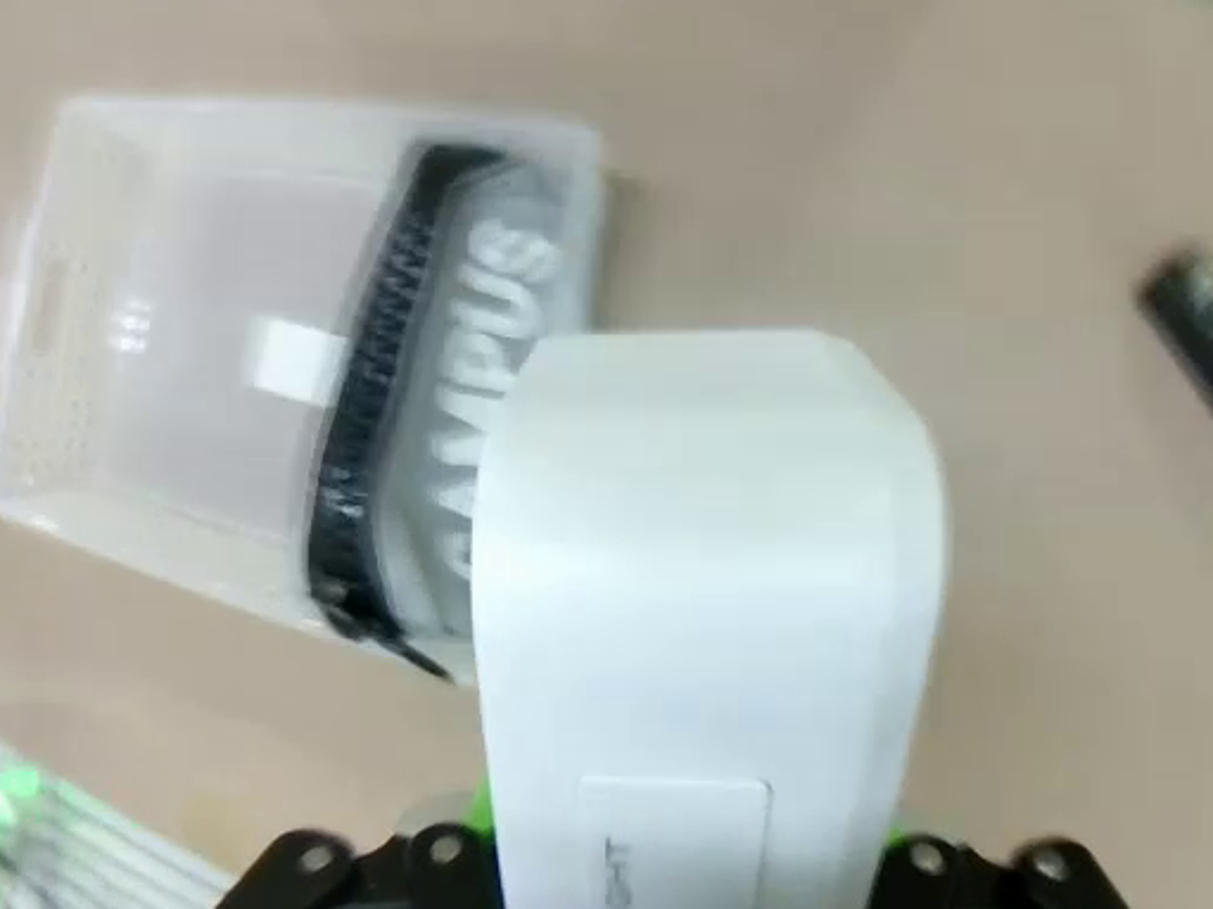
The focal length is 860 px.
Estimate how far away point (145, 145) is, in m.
0.388
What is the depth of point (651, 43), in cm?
37.0
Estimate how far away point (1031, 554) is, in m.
0.352
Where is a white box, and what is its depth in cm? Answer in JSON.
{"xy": [696, 613], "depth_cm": 8.3}
